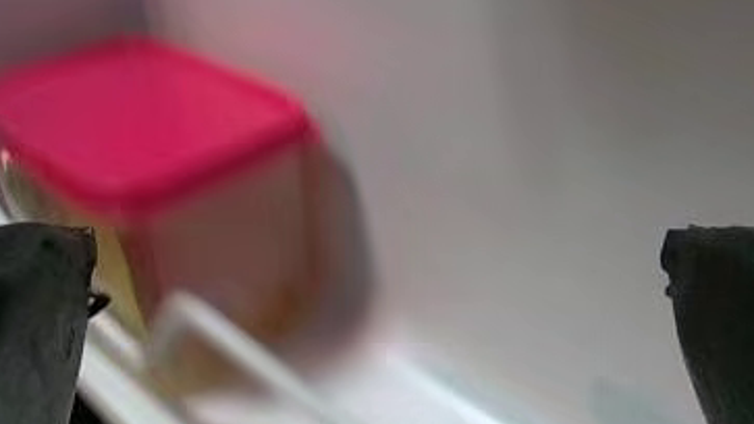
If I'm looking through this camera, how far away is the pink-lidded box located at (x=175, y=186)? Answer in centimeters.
19 cm.
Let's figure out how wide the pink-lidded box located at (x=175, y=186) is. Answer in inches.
3 in.
